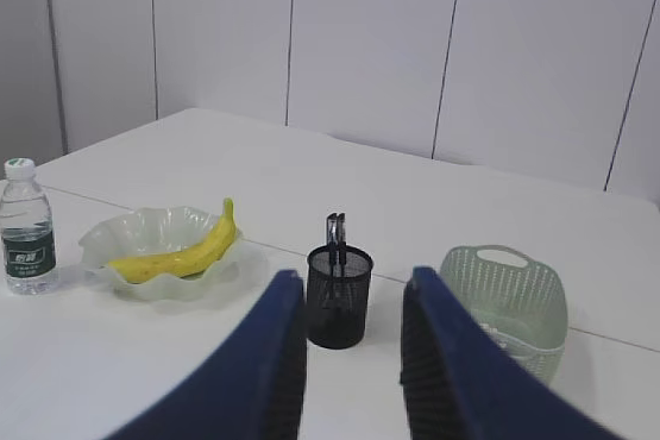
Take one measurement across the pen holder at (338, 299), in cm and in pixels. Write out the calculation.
Physical size ≈ 10.9 cm
Edge pixels: (336, 349), (340, 260)
Apparent size = √((340 − 336)² + (349 − 260)²) = 89 px
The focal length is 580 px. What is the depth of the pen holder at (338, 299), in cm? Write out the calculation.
Distance = focal length × physical size ÷ apparent size = 580 × 10.9 ÷ 89 = 71.0 cm
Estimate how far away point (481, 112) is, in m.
1.354
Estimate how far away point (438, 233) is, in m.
1.058
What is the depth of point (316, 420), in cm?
62.0
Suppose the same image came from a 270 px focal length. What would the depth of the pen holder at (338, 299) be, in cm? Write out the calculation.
Distance = focal length × physical size ÷ apparent size = 270 × 10.9 ÷ 89 = 33.1 cm
